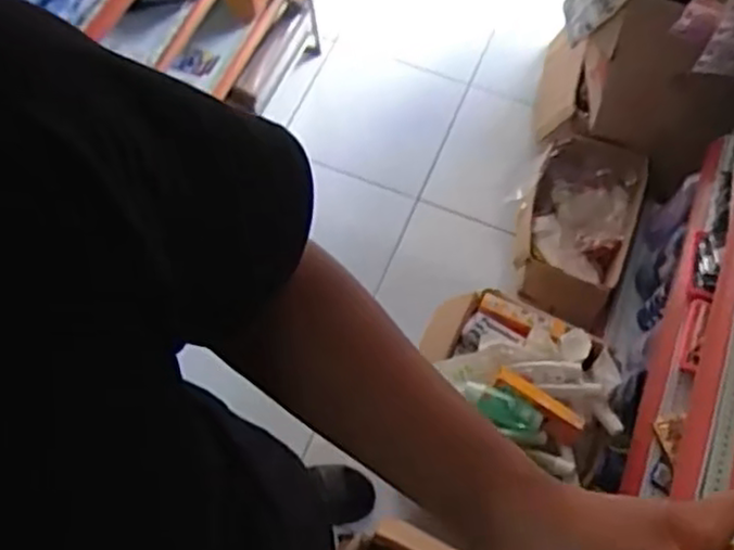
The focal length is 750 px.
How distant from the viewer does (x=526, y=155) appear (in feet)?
6.04

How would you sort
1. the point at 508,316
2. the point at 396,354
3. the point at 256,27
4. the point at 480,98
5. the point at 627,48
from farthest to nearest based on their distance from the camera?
the point at 480,98
the point at 256,27
the point at 627,48
the point at 508,316
the point at 396,354

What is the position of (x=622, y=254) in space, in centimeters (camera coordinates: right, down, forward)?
(57.3, -4.6, 167.2)

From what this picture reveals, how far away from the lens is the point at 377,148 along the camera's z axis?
196.0 centimetres

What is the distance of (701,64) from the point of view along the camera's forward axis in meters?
1.37

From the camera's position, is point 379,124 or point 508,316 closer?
point 508,316

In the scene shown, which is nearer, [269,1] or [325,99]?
[269,1]

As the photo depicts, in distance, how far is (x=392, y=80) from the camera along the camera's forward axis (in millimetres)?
2050

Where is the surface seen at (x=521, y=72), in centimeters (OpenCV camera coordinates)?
(41.4, -54.3, 199.8)

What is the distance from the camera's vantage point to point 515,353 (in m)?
1.31

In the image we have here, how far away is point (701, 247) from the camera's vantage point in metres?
1.32

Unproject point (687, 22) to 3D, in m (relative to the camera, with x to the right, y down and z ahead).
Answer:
(0.603, -0.476, 1.404)

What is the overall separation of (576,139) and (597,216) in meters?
0.20

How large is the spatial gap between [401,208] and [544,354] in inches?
27.61

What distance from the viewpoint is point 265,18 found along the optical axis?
5.907 feet

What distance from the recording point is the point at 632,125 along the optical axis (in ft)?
5.50

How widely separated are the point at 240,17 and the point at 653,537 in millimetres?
1539

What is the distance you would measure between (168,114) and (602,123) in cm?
154.5

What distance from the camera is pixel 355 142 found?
196.4 centimetres

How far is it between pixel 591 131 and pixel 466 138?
324 mm

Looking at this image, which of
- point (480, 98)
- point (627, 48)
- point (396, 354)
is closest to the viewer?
point (396, 354)

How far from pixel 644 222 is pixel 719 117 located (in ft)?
0.90

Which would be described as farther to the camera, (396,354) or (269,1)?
(269,1)
